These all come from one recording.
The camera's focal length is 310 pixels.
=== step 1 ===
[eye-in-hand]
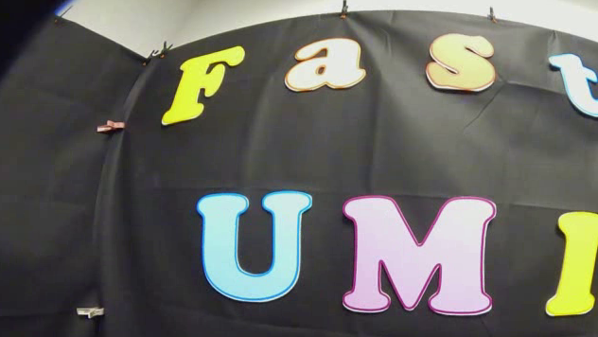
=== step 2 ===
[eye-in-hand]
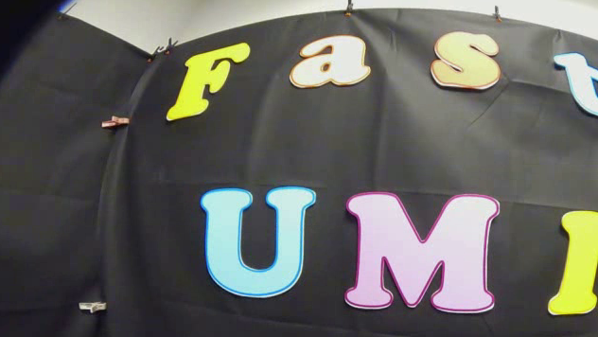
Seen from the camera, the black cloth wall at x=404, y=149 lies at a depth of 28.5 in.
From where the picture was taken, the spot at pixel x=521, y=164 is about 24.2 in away.
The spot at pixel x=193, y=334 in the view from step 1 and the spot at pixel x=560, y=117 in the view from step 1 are 49.0 in apart.
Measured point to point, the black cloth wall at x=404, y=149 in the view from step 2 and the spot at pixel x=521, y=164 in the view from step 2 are 11.7 in apart.
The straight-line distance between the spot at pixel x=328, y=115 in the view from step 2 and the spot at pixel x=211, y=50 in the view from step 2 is 26.7 in.
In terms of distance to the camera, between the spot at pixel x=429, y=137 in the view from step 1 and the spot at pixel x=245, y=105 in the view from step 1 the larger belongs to the spot at pixel x=245, y=105 in the view from step 1.
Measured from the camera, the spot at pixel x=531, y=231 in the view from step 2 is 21.7 in away.
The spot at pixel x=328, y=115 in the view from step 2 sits 32.6 in from the camera.
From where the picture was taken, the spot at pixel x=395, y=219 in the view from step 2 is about 26.2 in away.
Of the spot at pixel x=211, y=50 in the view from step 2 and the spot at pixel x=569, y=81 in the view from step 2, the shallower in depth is the spot at pixel x=569, y=81 in the view from step 2.
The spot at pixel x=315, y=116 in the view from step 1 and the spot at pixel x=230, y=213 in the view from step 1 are 14.3 in apart.
